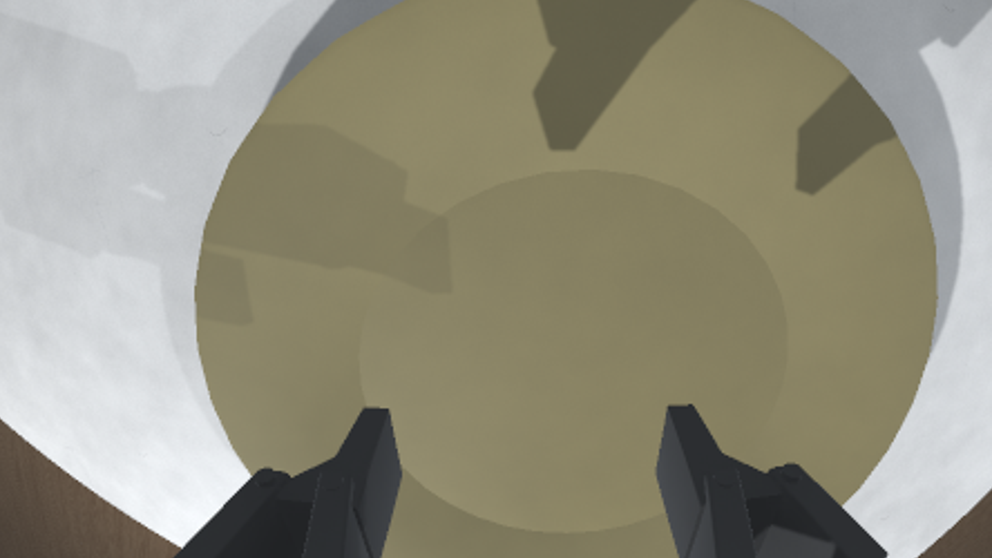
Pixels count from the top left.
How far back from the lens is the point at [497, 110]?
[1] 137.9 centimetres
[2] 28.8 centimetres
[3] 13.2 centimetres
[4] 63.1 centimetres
[3] 13.2 centimetres
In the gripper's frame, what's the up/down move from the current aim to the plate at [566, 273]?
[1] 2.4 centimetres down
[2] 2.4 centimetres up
[2] 2.4 centimetres up
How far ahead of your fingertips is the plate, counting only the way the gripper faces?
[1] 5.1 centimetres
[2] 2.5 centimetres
[1] 5.1 centimetres
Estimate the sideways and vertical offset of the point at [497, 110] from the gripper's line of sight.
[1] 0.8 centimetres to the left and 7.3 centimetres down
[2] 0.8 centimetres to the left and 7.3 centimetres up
[2] 0.8 centimetres to the left and 7.3 centimetres up
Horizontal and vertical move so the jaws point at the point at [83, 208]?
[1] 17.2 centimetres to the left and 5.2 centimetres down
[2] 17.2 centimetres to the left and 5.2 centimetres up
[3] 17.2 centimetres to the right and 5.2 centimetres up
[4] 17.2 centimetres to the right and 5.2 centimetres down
[2] 17.2 centimetres to the left and 5.2 centimetres up
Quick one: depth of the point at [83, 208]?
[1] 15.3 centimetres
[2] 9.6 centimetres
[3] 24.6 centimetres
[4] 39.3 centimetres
[1] 15.3 centimetres
